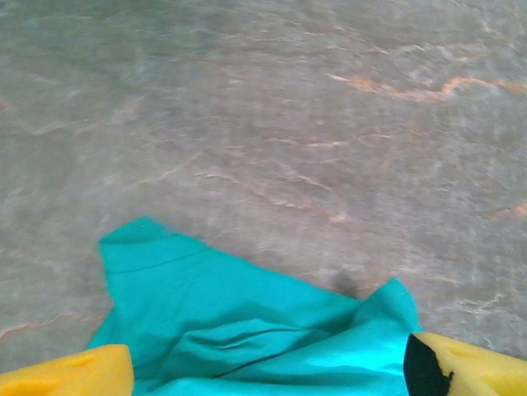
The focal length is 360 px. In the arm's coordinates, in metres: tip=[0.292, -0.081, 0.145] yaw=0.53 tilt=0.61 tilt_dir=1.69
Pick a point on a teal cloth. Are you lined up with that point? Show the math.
Teal cloth: at (245, 351)
Where the gripper would land if lowered vertically: (214, 300)
Error right in the picture ~ 0.017 m
Error up in the picture ~ -0.030 m
Picture right, in the arm's axes = (cos(yaw), sin(yaw)) = (cos(0.53), sin(0.53)) = (0.863, 0.506)
Picture up, in the arm's axes = (-sin(yaw), cos(yaw)) = (-0.506, 0.863)
Move = error right * picture right + error up * picture up = 0.017 * (0.863, 0.506) + (-0.030) * (-0.506, 0.863) = (0.030, -0.017) m
Target = tip + move = (0.292, -0.081) + (0.030, -0.017) = (0.322, -0.098) m
Length of the move = sqrt(0.030**2 + (-0.017)**2) = 0.034 m
Lined up (within 0.02 m)? 0.034 >= 0.02, so no
